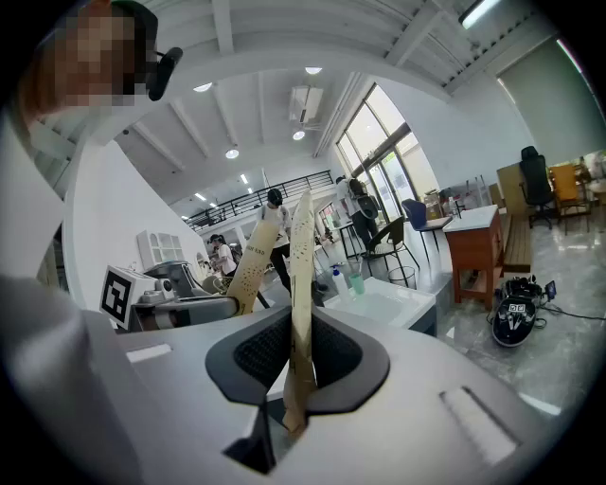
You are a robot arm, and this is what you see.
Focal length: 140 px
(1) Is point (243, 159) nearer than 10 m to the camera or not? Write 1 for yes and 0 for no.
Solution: 1
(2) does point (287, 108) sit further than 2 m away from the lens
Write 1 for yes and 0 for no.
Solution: 1
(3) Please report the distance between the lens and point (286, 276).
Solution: I'd estimate 2.2 m.
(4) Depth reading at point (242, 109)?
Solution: 4.1 m, roughly.
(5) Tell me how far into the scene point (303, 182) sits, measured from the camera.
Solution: 6.7 m or so.
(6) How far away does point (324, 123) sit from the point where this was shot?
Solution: 5.1 m.
